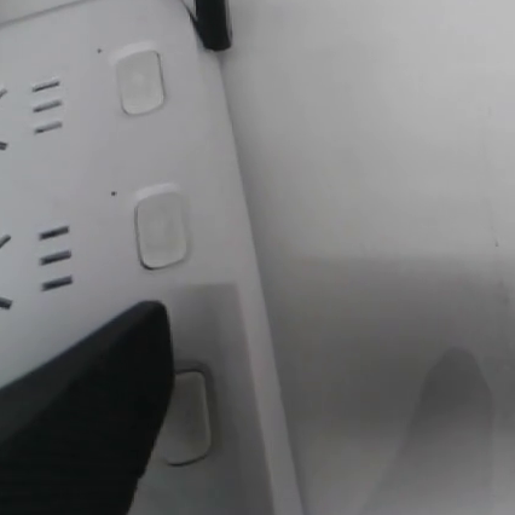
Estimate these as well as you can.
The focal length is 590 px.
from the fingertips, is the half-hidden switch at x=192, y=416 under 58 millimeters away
Yes
